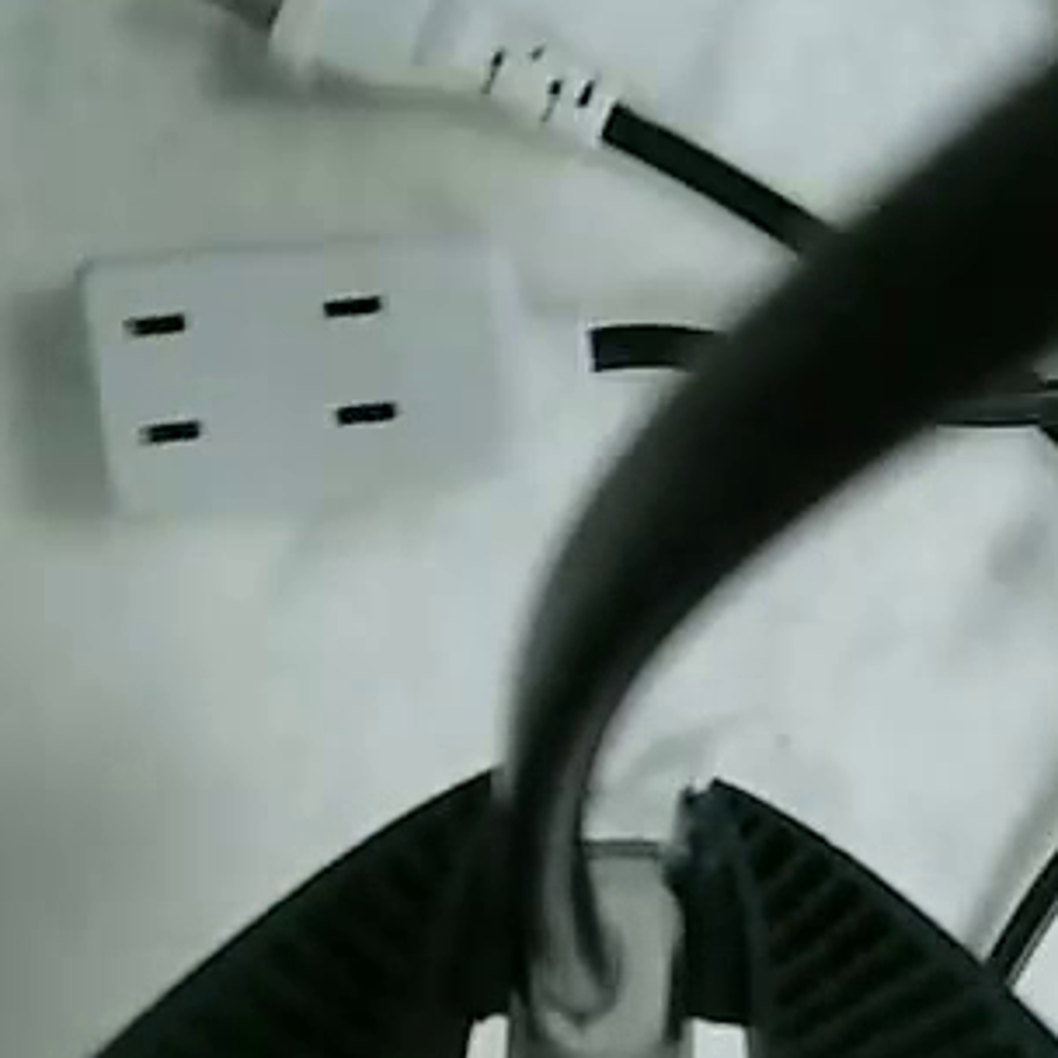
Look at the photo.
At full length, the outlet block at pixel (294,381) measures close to 49 mm.
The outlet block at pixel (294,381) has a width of 32 mm.
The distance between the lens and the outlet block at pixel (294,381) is 189 mm.
